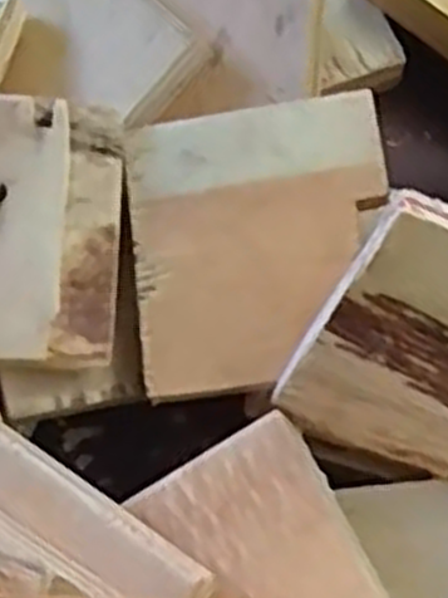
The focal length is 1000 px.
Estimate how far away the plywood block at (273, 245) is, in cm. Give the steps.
Edges: (255, 106), (255, 389)
True size ≈ 9.1 cm
Size in pixels = 389 − 106 = 283 px
Depth = focal length × true size / size in pixels = 1000 × 9.1 / 283 = 32.2 cm
